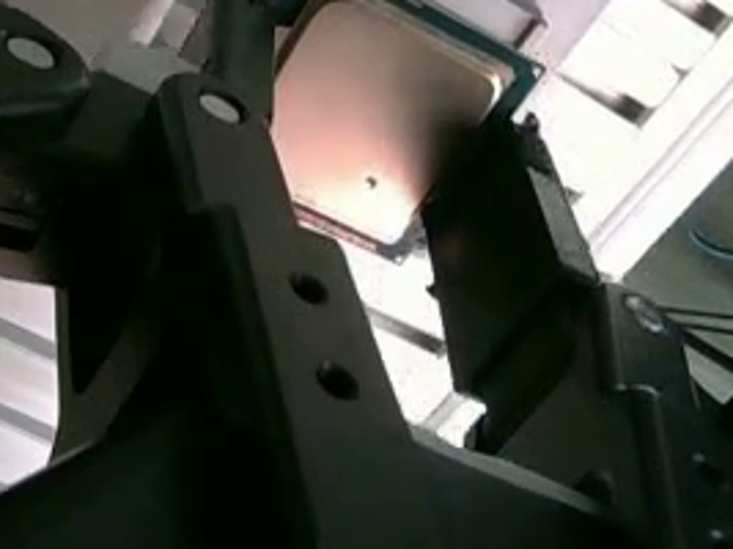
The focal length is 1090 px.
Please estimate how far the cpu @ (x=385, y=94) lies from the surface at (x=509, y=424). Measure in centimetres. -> Close to 5.0 cm.
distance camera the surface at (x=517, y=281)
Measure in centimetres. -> Roughly 13.7 cm from the viewpoint.
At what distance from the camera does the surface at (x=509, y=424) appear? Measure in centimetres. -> That's 12.8 cm.
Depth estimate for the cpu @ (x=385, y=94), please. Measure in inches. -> About 5.9 in.
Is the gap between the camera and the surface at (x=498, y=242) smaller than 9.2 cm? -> No
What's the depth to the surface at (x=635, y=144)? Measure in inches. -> Roughly 15.2 in.
